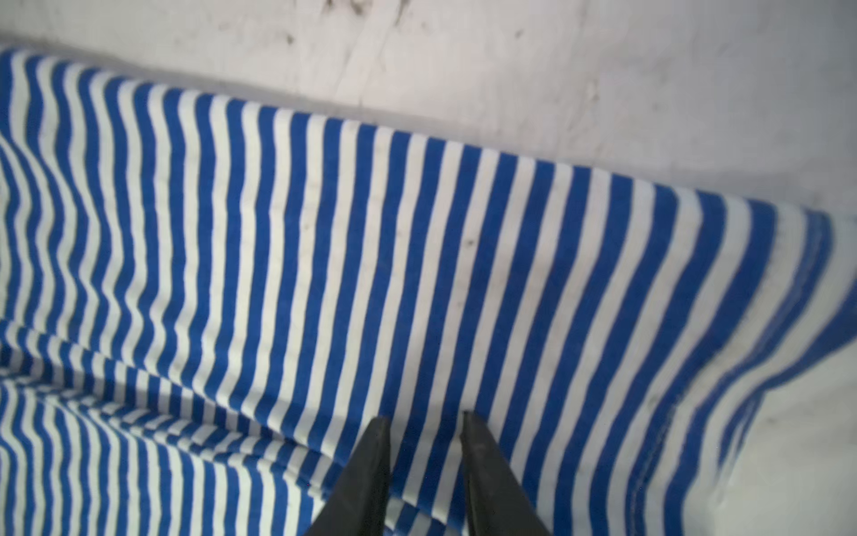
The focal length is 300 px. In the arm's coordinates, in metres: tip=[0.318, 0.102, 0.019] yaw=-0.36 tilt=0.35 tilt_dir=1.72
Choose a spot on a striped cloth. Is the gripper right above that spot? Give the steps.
Striped cloth: pixel (269, 276)
Going straight down, the gripper lands at: (420, 431)
Offset right in the image ≈ -0.048 m
Offset up in the image ≈ 0.046 m
Image right, in the arm's axes = (cos(yaw), sin(yaw)) = (cos(-0.36), sin(-0.36)) = (0.936, -0.352)
Image up, in the arm's axes = (-sin(yaw), cos(yaw)) = (0.352, 0.936)
Move = offset right × image right + offset up × image up = -0.048 × (0.936, -0.352) + 0.046 × (0.352, 0.936) = (-0.029, 0.060) m
New position = tip + move = (0.318, 0.102) + (-0.029, 0.060) = (0.289, 0.162) m
Length of the move = √((-0.029)² + 0.060²) = 0.067 m
Lined up (within 0.02 m)? 0.067 ≥ 0.02, so no
